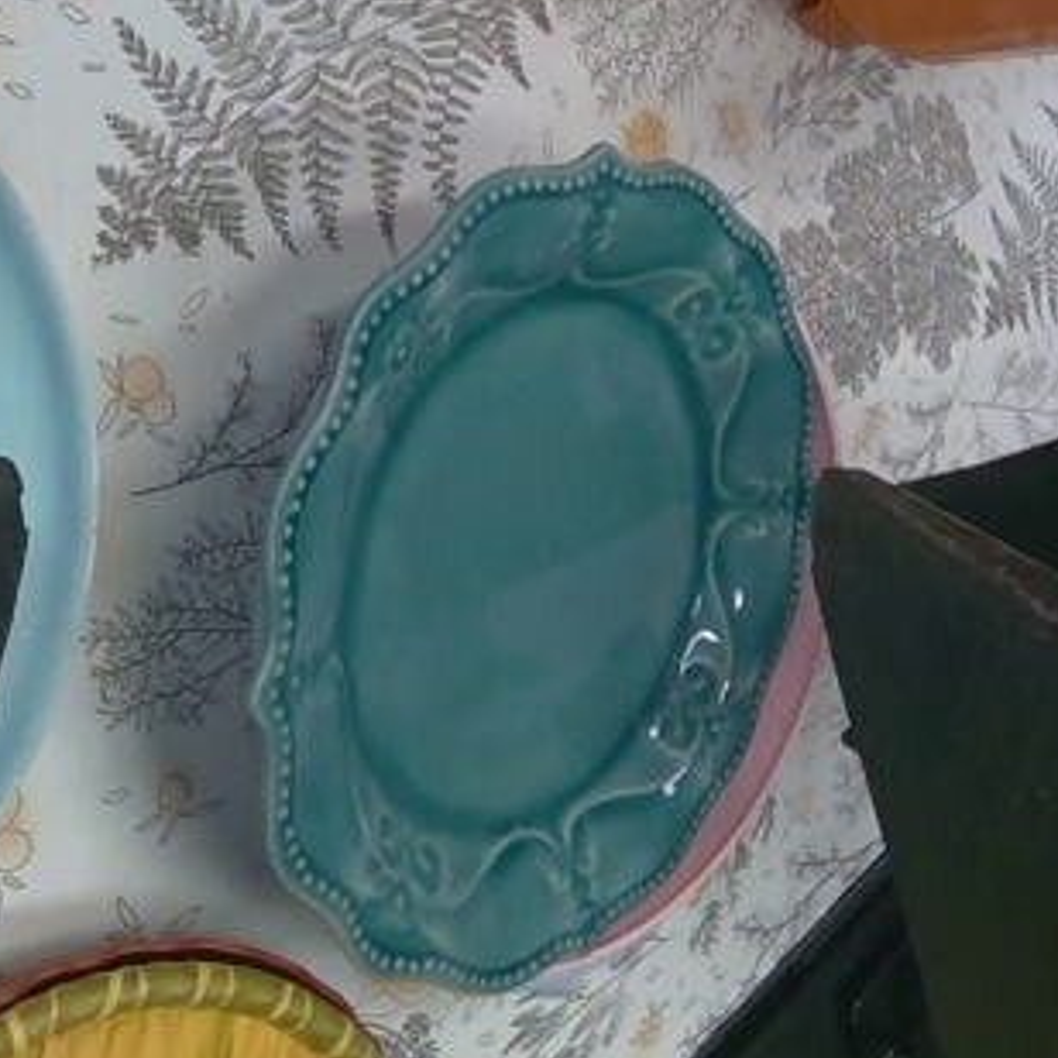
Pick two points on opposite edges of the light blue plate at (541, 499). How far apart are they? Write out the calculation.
True size ≈ 19.3 cm
Edge pixels: (391, 969), (668, 167)
Apparent size = √((668 - 391)² + (969 - 167)²) = 848 px
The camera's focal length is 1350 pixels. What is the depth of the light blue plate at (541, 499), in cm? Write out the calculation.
Depth = focal length × true size / apparent size = 1350 × 19.3 / 848 = 30.7 cm
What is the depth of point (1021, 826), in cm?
9.8
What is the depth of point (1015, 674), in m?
0.099
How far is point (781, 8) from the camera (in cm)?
45.2
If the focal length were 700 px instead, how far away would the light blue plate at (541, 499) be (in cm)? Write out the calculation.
Depth = focal length × true size / apparent size = 700 × 19.3 / 848 = 15.9 cm
